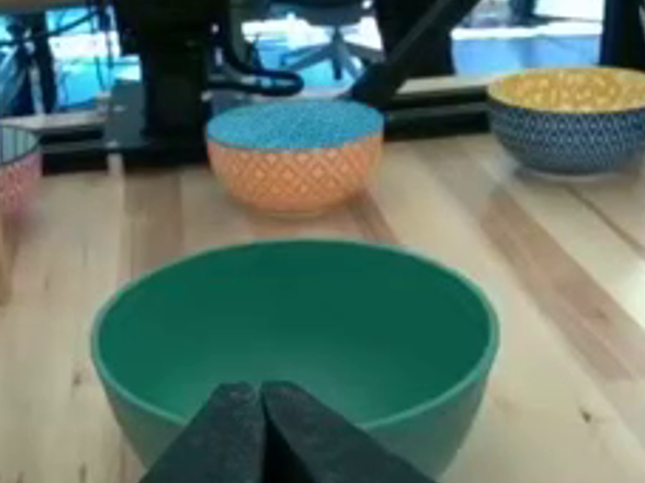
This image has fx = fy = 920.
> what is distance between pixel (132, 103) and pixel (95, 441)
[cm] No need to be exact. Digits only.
44
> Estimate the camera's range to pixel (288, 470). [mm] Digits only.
85
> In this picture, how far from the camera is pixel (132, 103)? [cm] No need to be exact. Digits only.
80
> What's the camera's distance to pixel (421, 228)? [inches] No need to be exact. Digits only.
25
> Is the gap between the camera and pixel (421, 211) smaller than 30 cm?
no
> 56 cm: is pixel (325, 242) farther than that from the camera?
no
